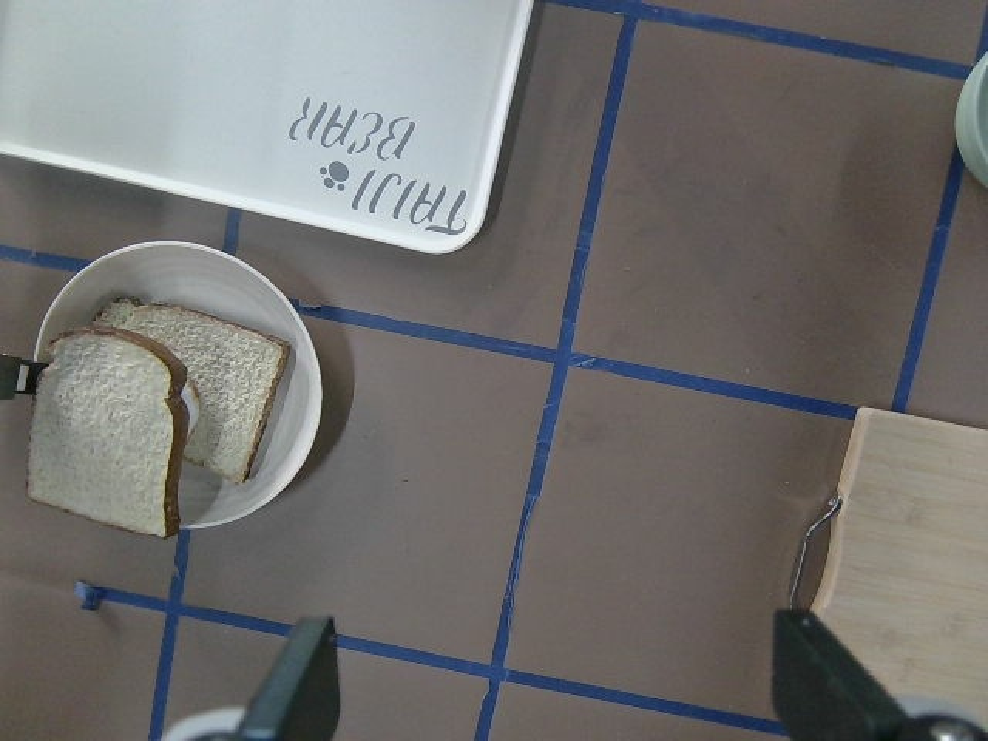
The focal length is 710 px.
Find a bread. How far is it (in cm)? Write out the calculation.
Position in the image: (111, 416)
Edges: (100, 521), (118, 330)
Span in the image = √((118 - 100)² + (521 - 330)²) = 192 px
True span ≈ 12.6 cm
Distance from the camera = focal length · true span / span in the image = 710 · 12.6 / 192 = 46.6 cm
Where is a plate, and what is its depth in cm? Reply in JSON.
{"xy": [182, 274], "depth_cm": 49.3}
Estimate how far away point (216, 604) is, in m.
0.53
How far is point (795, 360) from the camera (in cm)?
49.9
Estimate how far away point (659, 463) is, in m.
0.51
